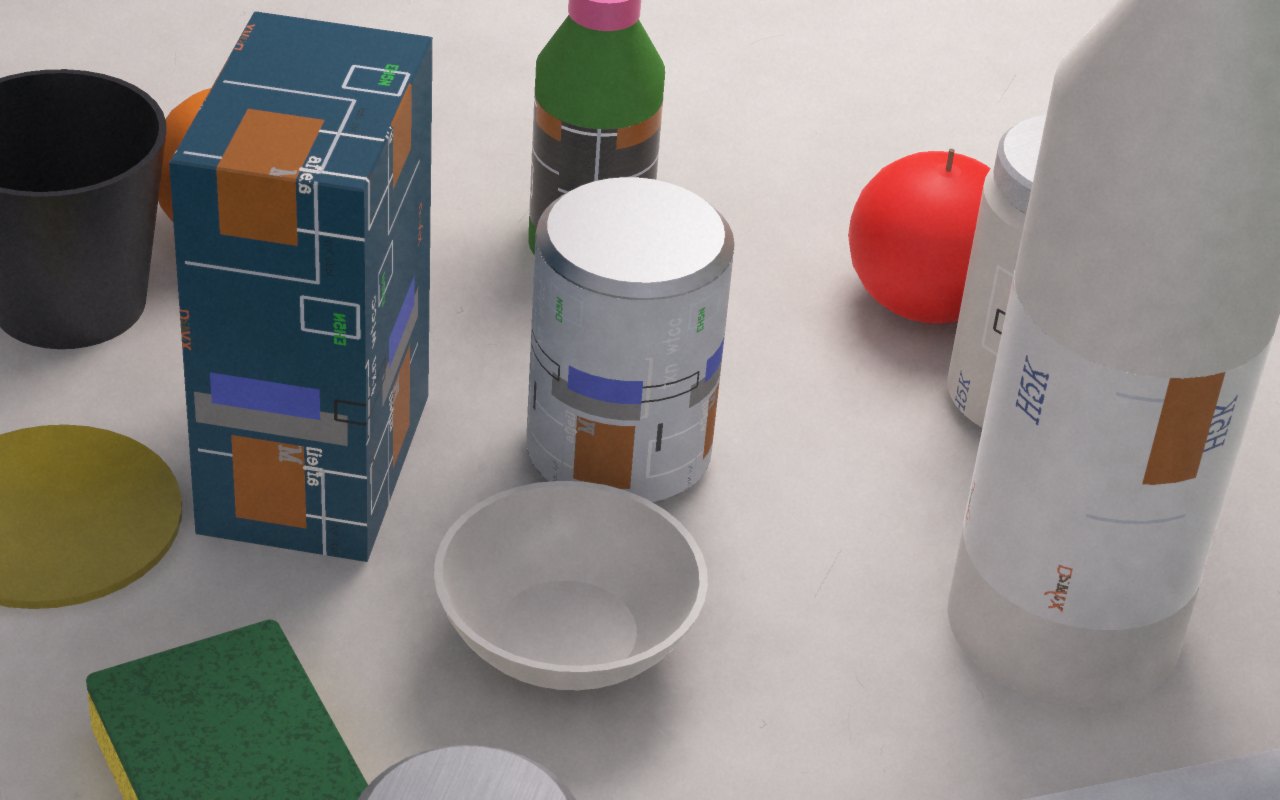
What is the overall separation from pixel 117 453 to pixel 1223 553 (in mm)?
433

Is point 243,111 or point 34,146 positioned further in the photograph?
point 34,146

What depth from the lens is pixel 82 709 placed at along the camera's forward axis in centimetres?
85.7

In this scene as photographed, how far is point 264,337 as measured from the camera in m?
0.859

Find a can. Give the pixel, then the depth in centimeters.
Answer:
[627, 336], 89.5 centimeters

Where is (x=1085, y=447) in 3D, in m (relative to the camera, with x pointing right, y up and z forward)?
(0.148, -0.016, 0.814)

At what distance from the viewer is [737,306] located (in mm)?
1058

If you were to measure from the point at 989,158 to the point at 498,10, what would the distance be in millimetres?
261

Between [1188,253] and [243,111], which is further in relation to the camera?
[243,111]

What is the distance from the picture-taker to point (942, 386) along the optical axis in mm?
1025

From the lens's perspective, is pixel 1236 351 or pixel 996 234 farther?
pixel 996 234

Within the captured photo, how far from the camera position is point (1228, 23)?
73.0 cm

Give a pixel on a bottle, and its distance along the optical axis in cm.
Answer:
(594,103), 100.8 cm

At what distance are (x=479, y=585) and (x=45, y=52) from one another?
1.403ft

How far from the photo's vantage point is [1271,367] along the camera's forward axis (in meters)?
1.049

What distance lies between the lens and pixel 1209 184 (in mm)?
740

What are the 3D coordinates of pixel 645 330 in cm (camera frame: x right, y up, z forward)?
(0.2, 2.5, 89.3)

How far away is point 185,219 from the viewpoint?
832mm

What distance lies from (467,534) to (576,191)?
5.38 inches
